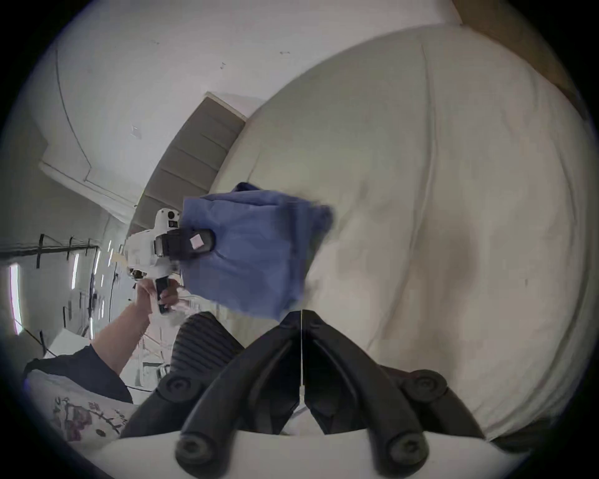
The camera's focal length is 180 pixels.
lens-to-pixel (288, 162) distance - 38 cm.
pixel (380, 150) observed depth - 22 cm.
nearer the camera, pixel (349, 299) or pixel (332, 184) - Pixel (349, 299).
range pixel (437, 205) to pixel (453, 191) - 3 cm.
